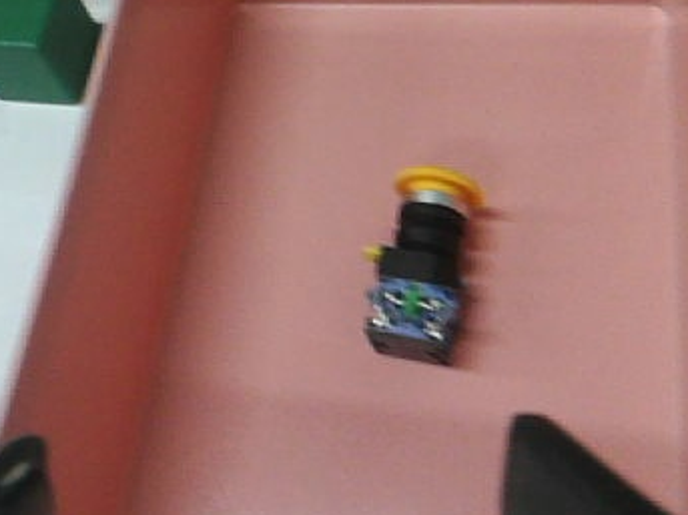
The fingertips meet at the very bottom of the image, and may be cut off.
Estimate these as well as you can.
The lateral offset of the pink bin seen at <502, 5> from the gripper fingertips is 10.9 centimeters to the right.
The approach depth from the fingertips to the pink bin seen at <502, 5> is about 40.1 centimeters.
In the end effector frame, the vertical misalignment between the approach axis and the pink bin seen at <502, 5> is 0.4 centimeters up.
